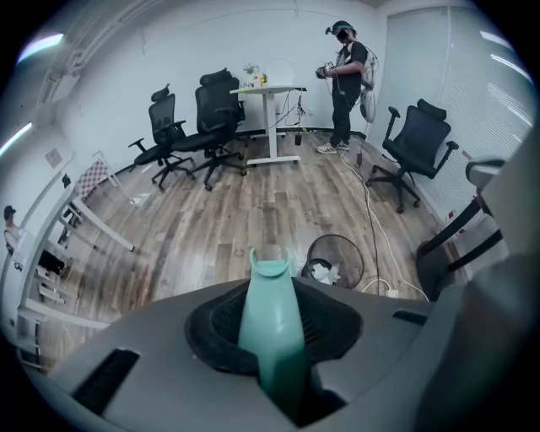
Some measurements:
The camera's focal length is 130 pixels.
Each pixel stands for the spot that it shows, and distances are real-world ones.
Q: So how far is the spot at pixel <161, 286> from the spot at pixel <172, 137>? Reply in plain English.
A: Straight-line distance, the spot at pixel <161, 286> to the spot at pixel <172, 137>: 55.1 inches.
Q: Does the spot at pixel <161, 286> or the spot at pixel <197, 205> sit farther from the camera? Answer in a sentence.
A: As for the spot at pixel <161, 286> and the spot at pixel <197, 205>, the farther away is the spot at pixel <197, 205>.
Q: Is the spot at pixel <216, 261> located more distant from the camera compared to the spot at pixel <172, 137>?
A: no
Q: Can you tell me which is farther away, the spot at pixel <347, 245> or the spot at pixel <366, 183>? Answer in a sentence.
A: Checking the spot at pixel <347, 245> against the spot at pixel <366, 183>, the farther from the camera turns out to be the spot at pixel <366, 183>.
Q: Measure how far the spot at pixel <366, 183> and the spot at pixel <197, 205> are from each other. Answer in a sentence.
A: The straight-line distance between the spot at pixel <366, 183> and the spot at pixel <197, 205> is 63.3 inches.
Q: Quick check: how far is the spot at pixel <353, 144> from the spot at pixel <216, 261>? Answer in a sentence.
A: The spot at pixel <353, 144> and the spot at pixel <216, 261> sit about 95.9 inches from each other.
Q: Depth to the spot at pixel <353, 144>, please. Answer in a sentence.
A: The spot at pixel <353, 144> is at a depth of 67.5 inches.
